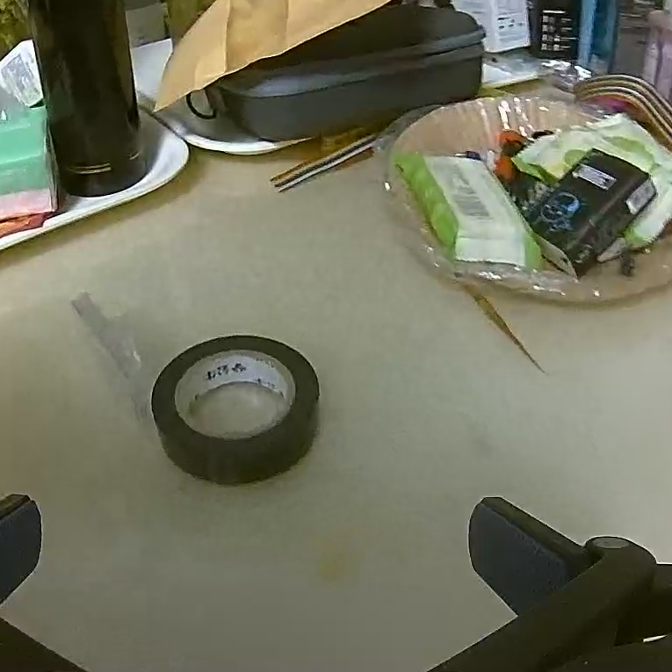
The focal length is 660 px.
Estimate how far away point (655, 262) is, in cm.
32.9
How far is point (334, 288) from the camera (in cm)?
36.4
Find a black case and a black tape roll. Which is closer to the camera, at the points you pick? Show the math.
Black case: at (395, 60), depth: about 42.6 cm
Black tape roll: at (229, 460), depth: about 26.4 cm
Compare the depths: 26.4 < 42.6
Closer: black tape roll
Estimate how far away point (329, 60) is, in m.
0.416
